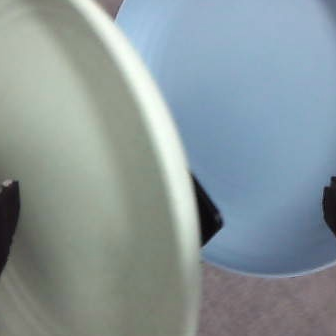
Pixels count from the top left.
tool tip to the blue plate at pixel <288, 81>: 0.151 metres.
